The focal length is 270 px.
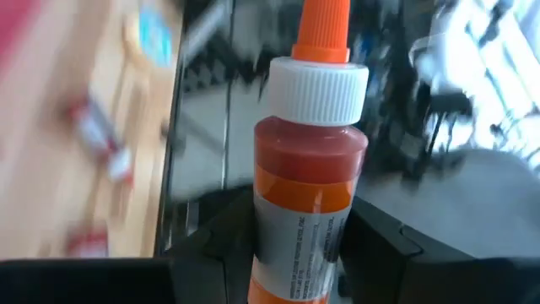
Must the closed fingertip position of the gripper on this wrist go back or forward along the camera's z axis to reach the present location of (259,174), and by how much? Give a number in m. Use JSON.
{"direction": "back", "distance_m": 0.028}

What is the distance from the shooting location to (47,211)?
0.886 feet

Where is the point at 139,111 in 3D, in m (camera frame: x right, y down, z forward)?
(-0.199, -0.066, 0.410)

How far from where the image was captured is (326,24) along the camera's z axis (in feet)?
0.235

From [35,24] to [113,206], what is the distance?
0.219 metres

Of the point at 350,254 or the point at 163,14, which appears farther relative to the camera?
the point at 163,14

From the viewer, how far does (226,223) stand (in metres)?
0.075

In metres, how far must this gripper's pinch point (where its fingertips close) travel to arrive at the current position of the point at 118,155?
0.293

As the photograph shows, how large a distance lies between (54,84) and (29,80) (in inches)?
0.95

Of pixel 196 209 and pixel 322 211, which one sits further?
pixel 196 209

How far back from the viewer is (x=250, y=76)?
781 millimetres

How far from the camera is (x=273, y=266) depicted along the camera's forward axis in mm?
86

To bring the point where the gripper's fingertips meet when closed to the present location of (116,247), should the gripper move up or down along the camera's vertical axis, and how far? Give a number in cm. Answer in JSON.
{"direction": "down", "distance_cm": 9.4}

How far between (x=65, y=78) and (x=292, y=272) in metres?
0.358

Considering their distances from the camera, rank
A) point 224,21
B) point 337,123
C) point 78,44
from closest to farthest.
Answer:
point 337,123, point 78,44, point 224,21

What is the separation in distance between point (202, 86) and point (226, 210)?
74.8 centimetres

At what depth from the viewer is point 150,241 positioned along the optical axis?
0.382 metres

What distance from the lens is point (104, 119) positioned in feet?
1.029

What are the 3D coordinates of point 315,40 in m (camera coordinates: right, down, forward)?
(0.012, -0.031, 0.073)

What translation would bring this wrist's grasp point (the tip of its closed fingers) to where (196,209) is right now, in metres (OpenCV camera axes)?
(-0.122, 0.062, 0.294)

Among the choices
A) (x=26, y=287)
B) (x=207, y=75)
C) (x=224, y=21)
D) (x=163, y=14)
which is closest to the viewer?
(x=26, y=287)

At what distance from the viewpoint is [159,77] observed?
18.42 inches

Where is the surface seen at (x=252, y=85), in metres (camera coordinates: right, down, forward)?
(-0.056, -0.202, 0.799)

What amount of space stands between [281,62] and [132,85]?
401 millimetres

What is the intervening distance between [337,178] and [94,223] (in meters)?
0.333

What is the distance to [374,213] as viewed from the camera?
82mm

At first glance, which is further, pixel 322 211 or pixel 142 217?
pixel 142 217
